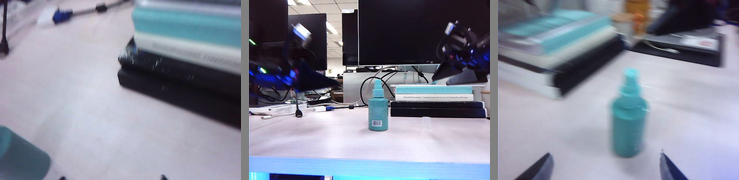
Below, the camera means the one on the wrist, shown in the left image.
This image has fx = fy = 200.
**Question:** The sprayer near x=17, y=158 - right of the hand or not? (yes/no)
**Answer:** No

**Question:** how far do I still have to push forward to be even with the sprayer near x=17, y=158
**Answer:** Approximately 73 mm

